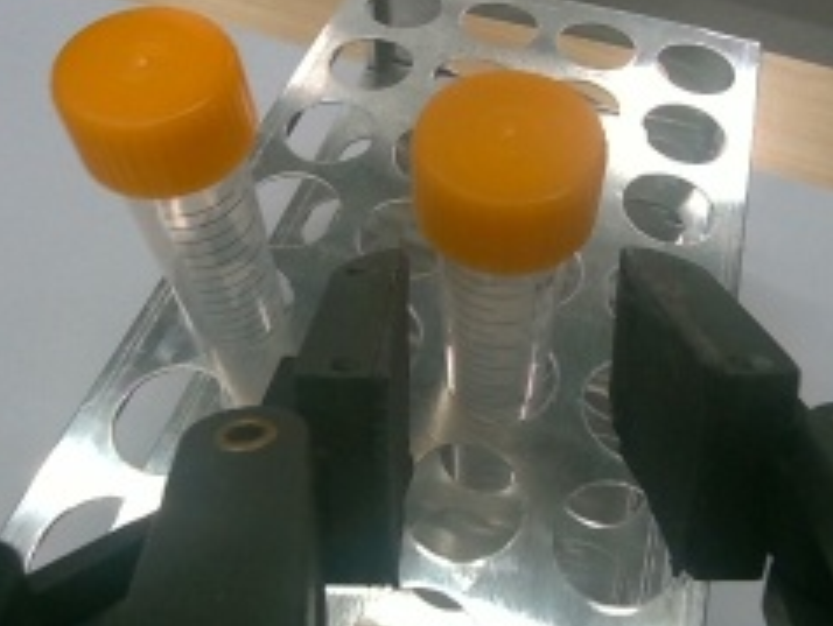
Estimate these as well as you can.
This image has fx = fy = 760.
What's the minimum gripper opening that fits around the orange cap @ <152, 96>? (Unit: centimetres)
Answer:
2.0 centimetres
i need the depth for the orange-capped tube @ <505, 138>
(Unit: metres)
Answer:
0.080 metres
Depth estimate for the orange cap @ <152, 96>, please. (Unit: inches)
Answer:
3.3 inches
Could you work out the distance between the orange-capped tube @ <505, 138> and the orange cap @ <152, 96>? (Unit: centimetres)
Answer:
3.9 centimetres
